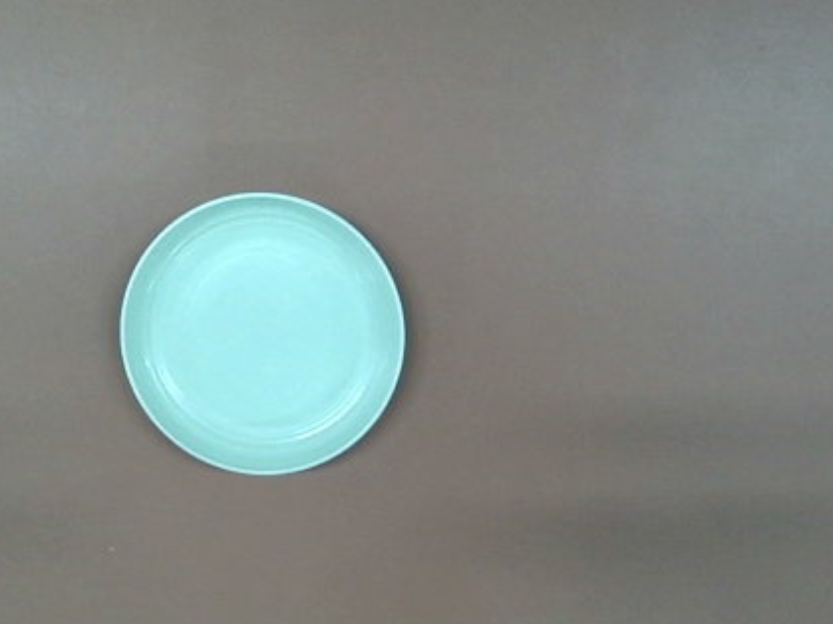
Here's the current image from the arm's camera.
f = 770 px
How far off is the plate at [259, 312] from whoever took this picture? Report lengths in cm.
55.4 centimeters
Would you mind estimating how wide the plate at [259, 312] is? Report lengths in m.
0.198 meters
